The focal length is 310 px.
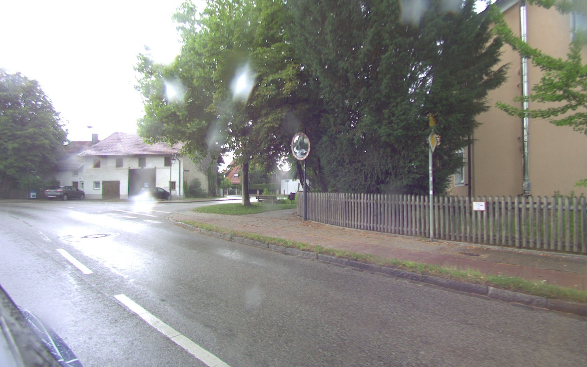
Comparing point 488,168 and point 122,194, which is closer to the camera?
point 488,168

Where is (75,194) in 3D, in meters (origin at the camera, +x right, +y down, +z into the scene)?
(-24.38, 1.32, 34.92)

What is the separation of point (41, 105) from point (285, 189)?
3622 centimetres

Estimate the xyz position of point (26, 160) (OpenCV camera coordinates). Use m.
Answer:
(-29.19, -2.38, 33.91)

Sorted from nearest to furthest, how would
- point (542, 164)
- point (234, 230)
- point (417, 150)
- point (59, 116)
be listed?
point (417, 150) < point (234, 230) < point (542, 164) < point (59, 116)

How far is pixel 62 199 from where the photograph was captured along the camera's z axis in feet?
107

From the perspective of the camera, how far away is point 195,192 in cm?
3692

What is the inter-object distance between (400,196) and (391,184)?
1.49ft

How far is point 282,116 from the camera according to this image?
960 cm

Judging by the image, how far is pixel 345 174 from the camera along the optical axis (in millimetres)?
9161

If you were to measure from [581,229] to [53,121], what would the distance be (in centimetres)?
4500

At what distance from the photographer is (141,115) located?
55.2 ft

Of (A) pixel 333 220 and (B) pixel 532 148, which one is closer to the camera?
(A) pixel 333 220

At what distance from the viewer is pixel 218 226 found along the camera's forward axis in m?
10.1

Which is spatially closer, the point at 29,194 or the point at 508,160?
the point at 508,160

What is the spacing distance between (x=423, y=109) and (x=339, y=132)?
2590 millimetres

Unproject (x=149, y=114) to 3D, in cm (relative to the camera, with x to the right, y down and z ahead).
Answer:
(-647, -309, 1421)

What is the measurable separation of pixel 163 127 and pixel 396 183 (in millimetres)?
11614

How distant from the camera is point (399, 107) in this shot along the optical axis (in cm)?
711

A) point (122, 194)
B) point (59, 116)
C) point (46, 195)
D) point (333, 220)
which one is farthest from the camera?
point (59, 116)

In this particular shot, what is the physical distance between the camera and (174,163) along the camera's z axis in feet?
101

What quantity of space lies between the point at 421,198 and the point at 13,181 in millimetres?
43409

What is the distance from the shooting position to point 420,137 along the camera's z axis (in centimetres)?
844
